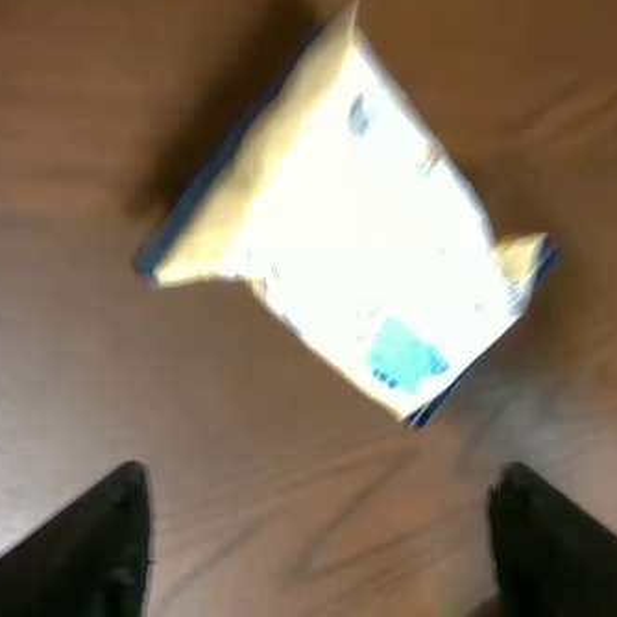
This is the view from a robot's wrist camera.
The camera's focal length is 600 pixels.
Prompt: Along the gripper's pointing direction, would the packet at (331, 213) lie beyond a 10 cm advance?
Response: Yes.

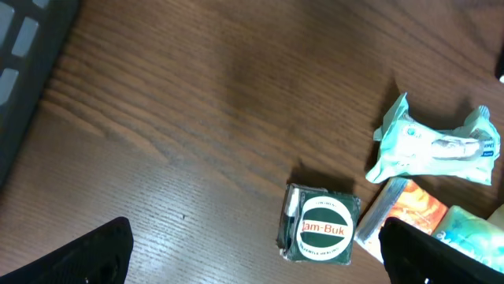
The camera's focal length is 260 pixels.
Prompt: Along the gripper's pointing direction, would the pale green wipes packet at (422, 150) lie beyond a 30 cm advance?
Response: No.

